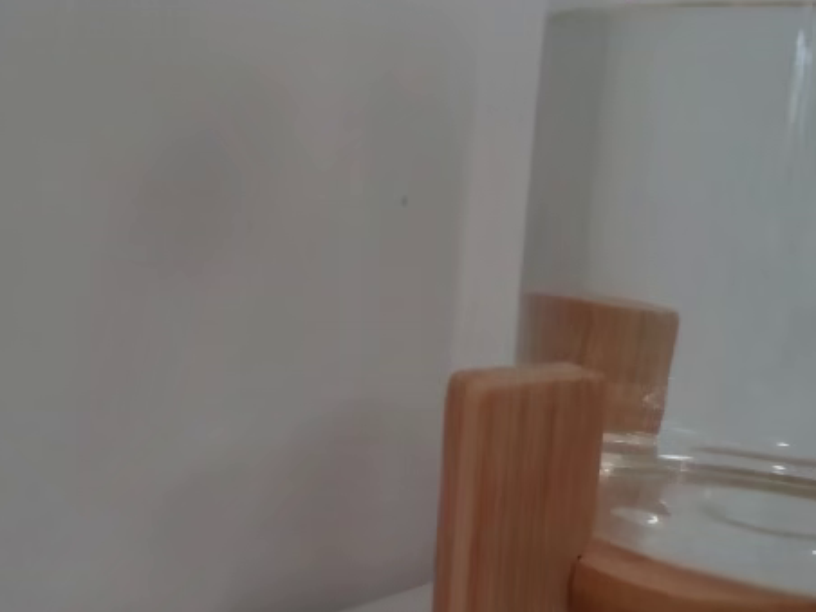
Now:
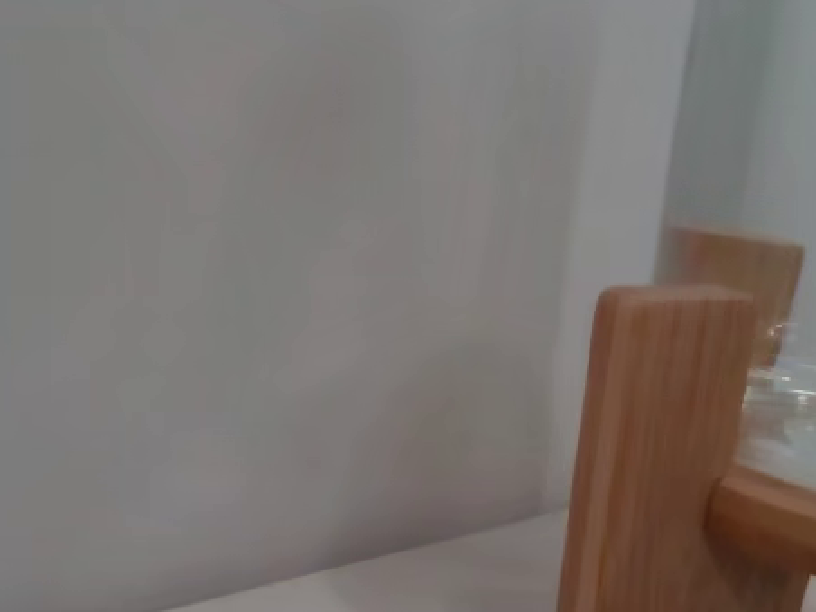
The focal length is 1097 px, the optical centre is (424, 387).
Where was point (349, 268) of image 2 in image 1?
[226, 341]
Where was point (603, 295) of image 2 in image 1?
[452, 379]
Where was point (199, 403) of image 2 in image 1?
[71, 487]
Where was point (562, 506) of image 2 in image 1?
hidden
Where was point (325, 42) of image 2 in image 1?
[189, 118]
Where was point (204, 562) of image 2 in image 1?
out of view
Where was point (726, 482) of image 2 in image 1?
[585, 560]
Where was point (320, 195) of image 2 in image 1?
[192, 270]
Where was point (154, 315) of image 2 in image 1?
[18, 399]
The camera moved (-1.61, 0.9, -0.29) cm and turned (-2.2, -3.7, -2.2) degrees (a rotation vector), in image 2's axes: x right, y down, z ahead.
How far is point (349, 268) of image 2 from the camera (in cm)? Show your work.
Match in image 1: (226, 341)
Lens distortion: small
Corrected for the turn = (226, 341) rotated by (2.2, 3.7, 2.2) degrees = (301, 293)
Parallax in x = 301 - 349 = -48 px
Pixels from centre = 301 - 424 = -123 px
Depth = (focal length * move right - pixels from centre * move ahead) / parallax = (1097 * (-1.61) - (-123) * (-0.29)) / (-48) = (-1766.17 - 35.67) / (-48) = -1801.84 / (-48) = 37.5 cm
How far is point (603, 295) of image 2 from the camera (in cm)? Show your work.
Match in image 1: (452, 379)
Lens distortion: small
Corrected for the turn = (452, 379) rotated by (2.2, 3.7, 2.2) degrees = (524, 339)
Parallax in x = 524 - 603 = -79 px
Pixels from centre = 524 - 424 = 100 px
Depth = (focal length * move right - pixels from centre * move ahead) / parallax = (1097 * (-1.61) - 100 * (-0.29)) / (-79) = (-1766.17 - (-29)) / (-79) = -1737.17 / (-79) = 22.0 cm
